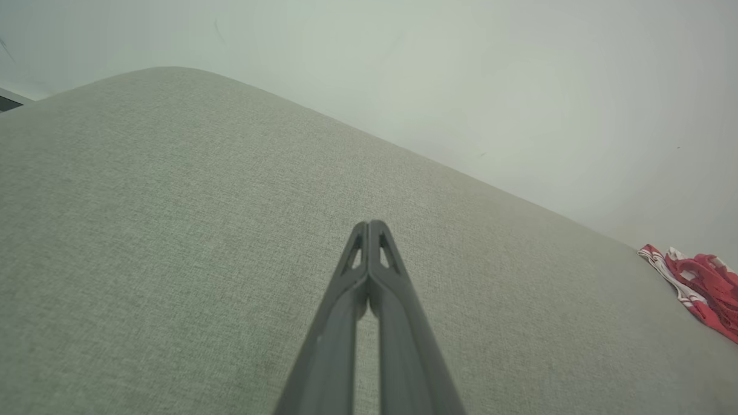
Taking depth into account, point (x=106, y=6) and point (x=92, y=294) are 68 cm apart.
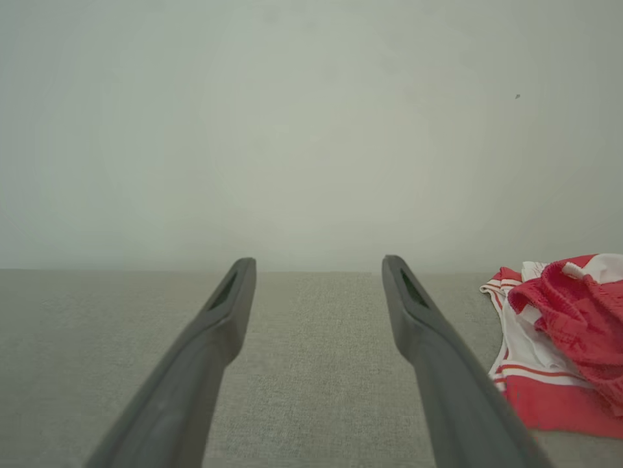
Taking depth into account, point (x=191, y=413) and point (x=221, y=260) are 56 cm apart.
